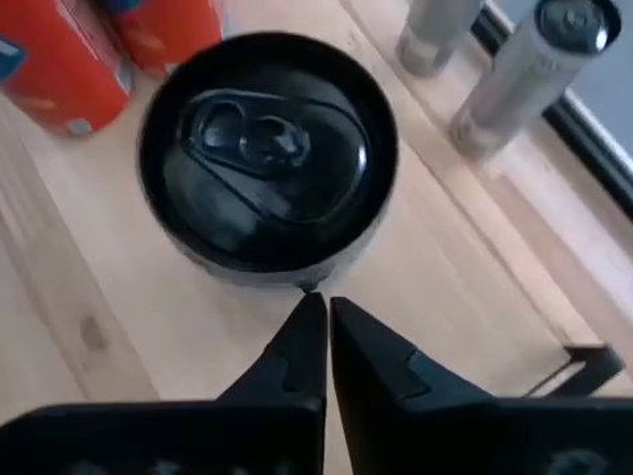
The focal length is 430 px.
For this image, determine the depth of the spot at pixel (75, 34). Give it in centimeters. 18.8 cm, roughly.
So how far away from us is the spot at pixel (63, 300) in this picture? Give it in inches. Its depth is about 14.5 in.
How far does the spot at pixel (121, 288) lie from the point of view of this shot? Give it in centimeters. Its depth is about 23.2 cm.
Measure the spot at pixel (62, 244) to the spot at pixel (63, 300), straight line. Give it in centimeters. About 5.1 cm.
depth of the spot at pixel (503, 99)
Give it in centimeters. The spot at pixel (503, 99) sits about 33.4 cm away.
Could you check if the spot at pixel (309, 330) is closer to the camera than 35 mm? no
